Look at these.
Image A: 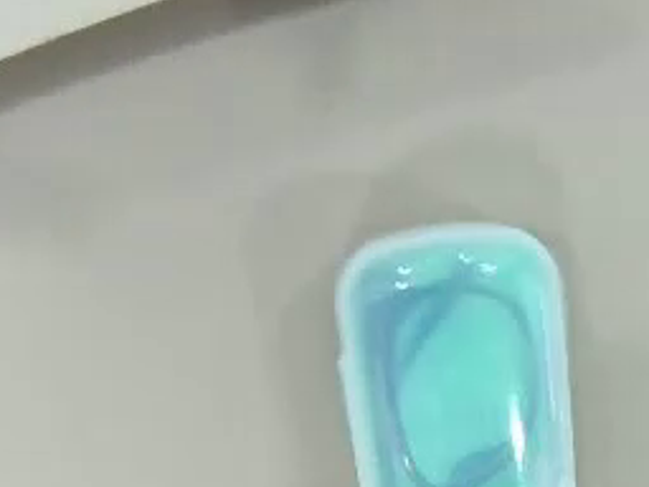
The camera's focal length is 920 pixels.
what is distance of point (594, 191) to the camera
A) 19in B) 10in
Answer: B) 10in
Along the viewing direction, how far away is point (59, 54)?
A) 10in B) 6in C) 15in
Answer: A) 10in
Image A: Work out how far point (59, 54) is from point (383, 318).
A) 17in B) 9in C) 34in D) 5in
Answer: D) 5in
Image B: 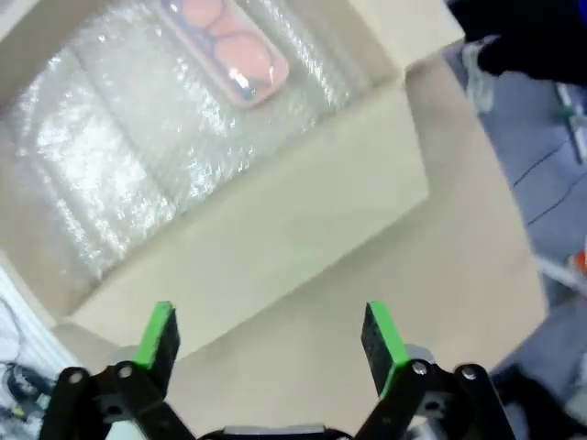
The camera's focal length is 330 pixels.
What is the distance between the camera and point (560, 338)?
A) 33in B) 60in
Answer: B) 60in
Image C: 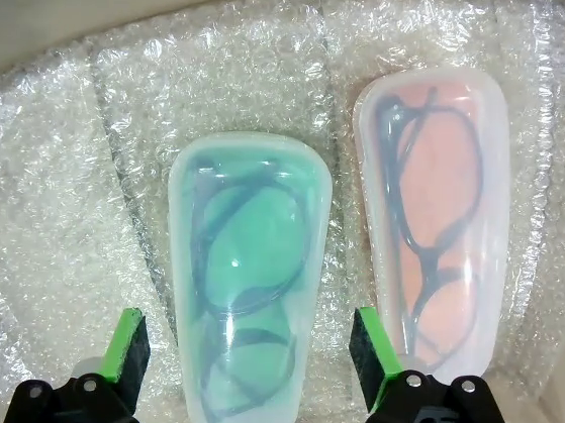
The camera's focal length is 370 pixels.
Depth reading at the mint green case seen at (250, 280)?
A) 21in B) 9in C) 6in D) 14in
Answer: C) 6in
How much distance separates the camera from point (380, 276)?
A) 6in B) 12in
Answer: A) 6in
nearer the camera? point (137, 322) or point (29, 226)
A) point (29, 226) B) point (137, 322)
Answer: B) point (137, 322)
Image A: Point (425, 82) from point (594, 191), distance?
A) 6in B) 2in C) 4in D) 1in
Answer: B) 2in
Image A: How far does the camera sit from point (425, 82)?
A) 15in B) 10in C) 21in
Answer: B) 10in
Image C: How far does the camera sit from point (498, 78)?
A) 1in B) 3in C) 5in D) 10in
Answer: C) 5in
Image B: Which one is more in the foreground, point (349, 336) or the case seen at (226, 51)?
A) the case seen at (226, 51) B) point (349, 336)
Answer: A) the case seen at (226, 51)
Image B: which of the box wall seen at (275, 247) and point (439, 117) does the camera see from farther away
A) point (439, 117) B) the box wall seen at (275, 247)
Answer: A) point (439, 117)
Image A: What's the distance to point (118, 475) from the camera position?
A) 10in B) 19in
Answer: A) 10in
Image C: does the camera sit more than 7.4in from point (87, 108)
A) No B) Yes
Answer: A) No
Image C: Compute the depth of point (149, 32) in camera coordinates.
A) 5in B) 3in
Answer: A) 5in
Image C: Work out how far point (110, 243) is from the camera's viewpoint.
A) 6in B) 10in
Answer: A) 6in
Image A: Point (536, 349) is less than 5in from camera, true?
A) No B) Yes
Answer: A) No
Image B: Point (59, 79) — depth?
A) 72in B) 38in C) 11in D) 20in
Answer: C) 11in
